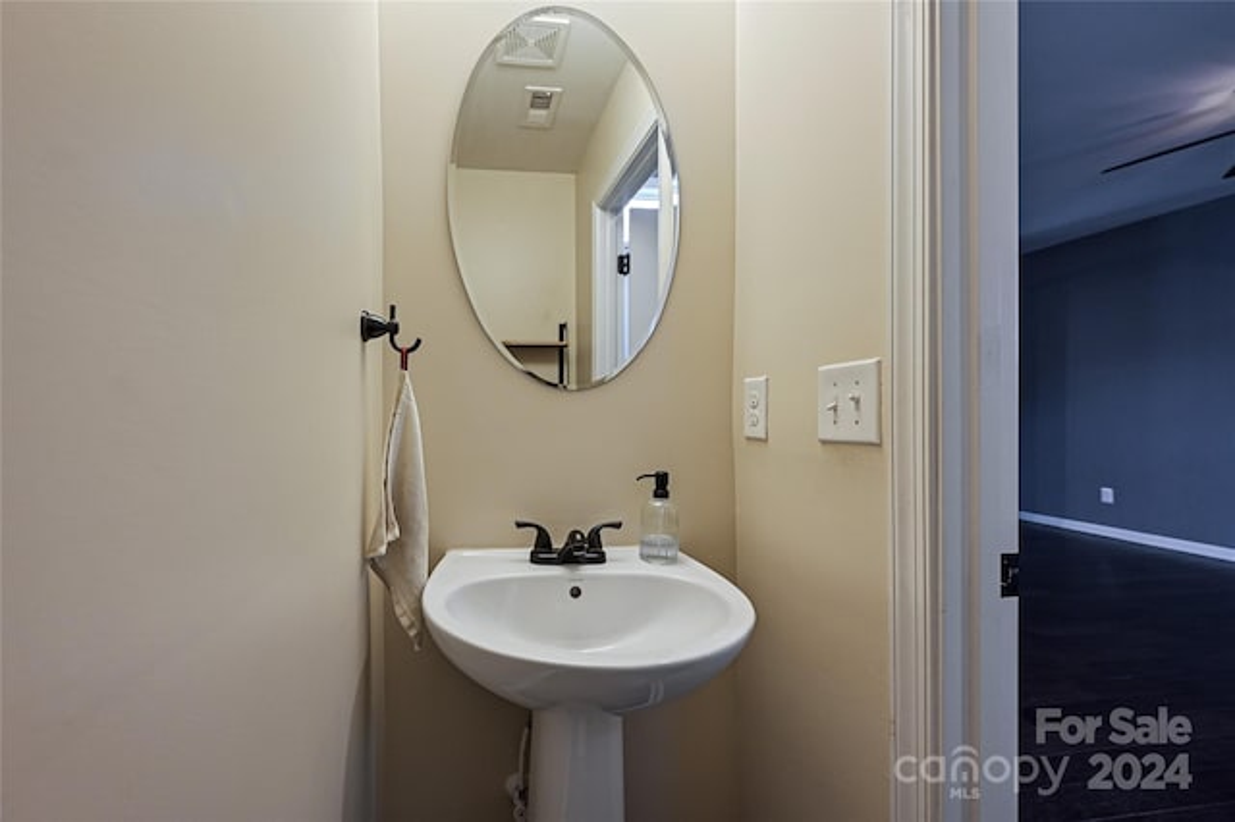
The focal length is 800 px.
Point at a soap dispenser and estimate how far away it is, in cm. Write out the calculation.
Position in the image: (658, 523)
Edge pixels: (658, 471), (658, 562)
Size in the image = 562 - 471 = 91 px
Physical size ≈ 16.8 cm
Depth = focal length * physical size / size in the image = 800 * 16.8 / 91 = 147.7 cm
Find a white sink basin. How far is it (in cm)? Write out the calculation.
Position in the image: (585, 630)
Edge pixels: (427, 618), (747, 633)
Size in the image = sqrt((747 - 427)^2 + (633 - 618)^2) = 320 px
Physical size ≈ 52.7 cm
Depth = focal length * physical size / size in the image = 800 * 52.7 / 320 = 131.8 cm
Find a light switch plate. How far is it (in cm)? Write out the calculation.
Position in the image: (850, 402)
Edge pixels: (848, 440), (851, 363)
Size in the image = sqrt((851 - 848)^2 + (440 - 363)^2) = 77 px
Physical size ≈ 11.2 cm
Depth = focal length * physical size / size in the image = 800 * 11.2 / 77 = 116.4 cm
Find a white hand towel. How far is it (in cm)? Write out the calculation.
Position in the image: (404, 516)
Edge pixels: (404, 373), (413, 645)
Size in the image = sqrt((413 - 404)^2 + (645 - 373)^2) = 272 px
Physical size ≈ 44.8 cm
Depth = focal length * physical size / size in the image = 800 * 44.8 / 272 = 131.8 cm
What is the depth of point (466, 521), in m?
1.507
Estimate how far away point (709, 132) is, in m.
1.608
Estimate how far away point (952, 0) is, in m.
1.008
